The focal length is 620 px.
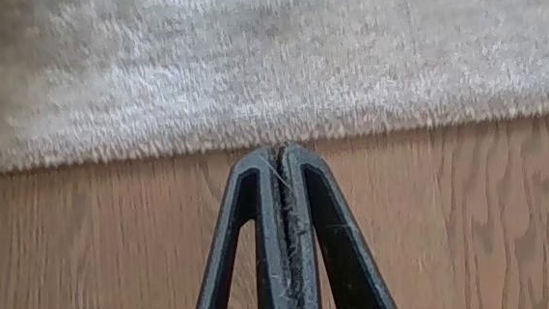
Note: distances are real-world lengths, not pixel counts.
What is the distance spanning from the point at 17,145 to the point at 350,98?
0.369 metres

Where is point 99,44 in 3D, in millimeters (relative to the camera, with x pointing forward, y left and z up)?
(701, 200, 124)

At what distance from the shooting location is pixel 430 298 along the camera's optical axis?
63.2 centimetres

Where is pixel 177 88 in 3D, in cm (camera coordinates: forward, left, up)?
(68.7, 11.0, 7.2)

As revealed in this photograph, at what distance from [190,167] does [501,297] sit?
1.141 ft

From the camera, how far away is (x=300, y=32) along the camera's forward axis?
2.318ft

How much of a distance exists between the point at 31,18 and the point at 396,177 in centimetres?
45.1

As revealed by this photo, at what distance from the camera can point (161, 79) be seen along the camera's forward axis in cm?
68.9

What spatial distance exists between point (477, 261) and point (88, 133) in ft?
1.422

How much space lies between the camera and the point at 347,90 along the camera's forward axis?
0.688 m

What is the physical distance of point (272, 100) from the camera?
684 mm

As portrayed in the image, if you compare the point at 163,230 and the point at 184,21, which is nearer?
the point at 163,230

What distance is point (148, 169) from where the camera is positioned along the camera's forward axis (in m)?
0.671

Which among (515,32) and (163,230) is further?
(515,32)

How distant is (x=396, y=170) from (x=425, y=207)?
49 mm

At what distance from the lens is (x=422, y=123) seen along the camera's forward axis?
68.0 cm

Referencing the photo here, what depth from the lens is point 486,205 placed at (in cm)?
66.1

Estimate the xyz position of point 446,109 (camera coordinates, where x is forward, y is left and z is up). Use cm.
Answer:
(68.4, -18.2, 4.7)

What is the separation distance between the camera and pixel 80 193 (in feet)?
2.178

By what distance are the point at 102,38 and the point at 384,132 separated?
0.333 metres
